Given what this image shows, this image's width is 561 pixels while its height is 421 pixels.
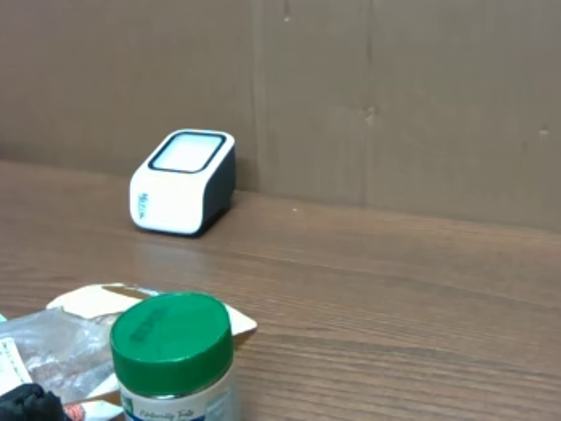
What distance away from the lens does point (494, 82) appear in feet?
1.769

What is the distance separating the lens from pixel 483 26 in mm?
524

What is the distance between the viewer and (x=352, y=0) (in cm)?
56.9

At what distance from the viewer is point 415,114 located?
1.928 ft

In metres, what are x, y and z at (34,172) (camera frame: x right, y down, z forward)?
(-0.364, -0.056, 0.814)

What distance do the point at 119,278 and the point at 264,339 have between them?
0.578 feet

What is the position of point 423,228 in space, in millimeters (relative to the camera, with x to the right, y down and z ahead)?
(165, 21, 587)

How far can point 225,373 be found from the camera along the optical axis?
0.962ft

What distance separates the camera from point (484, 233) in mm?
572

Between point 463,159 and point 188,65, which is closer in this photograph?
point 463,159

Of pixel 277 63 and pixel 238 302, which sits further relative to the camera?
pixel 277 63

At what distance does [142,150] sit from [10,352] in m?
0.458

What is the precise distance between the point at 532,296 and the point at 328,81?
1.081ft

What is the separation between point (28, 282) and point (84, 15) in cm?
39.2

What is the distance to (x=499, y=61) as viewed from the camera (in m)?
0.530

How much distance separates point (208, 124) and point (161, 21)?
13.9 centimetres

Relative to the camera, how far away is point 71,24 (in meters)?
0.742

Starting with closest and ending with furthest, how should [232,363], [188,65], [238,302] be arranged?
[232,363] < [238,302] < [188,65]

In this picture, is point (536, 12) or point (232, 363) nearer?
point (232, 363)

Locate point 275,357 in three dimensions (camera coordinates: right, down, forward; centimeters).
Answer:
(-0.3, 11.2, 39.5)

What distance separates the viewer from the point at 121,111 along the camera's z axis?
763 mm

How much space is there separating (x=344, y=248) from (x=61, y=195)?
39.8 cm

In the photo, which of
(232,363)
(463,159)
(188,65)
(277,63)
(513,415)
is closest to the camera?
(232,363)
